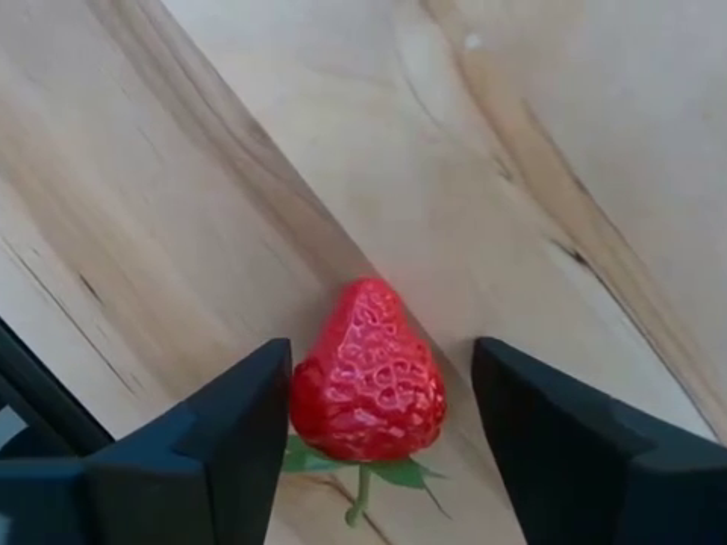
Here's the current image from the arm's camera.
The surface at (341, 447) sits 0.093 metres from the camera.
In this image, the depth of the red strawberry at pixel (365, 373) is roughly 0.093 metres.
Measured from the camera, the closer of the surface at (268, 47) and the surface at (642, 417) is the surface at (642, 417).
In camera coordinates, the surface at (311, 289) has a depth of 0.116 metres.
The camera sees the surface at (330, 259) at a depth of 0.113 metres.
The depth at the surface at (577, 336) is 0.109 metres.
